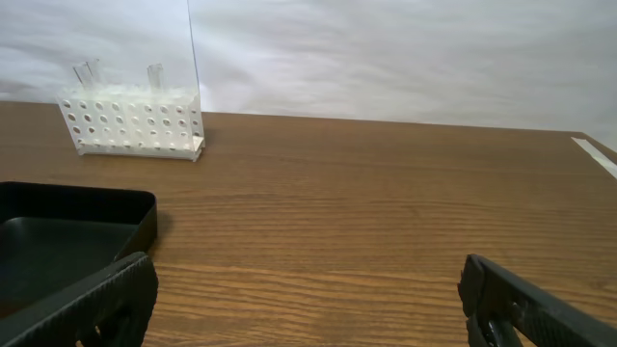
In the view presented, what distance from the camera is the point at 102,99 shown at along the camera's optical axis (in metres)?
0.43

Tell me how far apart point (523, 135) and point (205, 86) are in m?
0.62

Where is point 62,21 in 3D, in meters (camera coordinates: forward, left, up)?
(0.542, 0.424, 0.268)

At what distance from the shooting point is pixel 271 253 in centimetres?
32.7

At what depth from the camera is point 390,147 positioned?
1.768ft

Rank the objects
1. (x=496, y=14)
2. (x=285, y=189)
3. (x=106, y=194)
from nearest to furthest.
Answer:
1. (x=106, y=194)
2. (x=285, y=189)
3. (x=496, y=14)

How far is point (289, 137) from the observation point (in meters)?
0.55

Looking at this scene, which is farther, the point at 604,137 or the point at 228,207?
the point at 604,137

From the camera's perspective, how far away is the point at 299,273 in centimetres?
30.9

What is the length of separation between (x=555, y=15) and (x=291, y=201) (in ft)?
1.79

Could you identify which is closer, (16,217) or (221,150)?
(16,217)

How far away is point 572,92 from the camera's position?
596 mm

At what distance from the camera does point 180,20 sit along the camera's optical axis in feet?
1.77

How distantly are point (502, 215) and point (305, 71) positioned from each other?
1.302 ft

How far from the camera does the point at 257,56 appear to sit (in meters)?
0.57

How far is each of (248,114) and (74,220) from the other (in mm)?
359

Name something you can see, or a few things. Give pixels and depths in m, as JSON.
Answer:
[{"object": "tray", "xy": [58, 245], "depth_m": 0.319}, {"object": "rack", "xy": [132, 122], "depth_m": 0.448}]

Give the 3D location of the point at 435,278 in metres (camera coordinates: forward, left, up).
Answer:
(0.312, -0.127, -0.101)
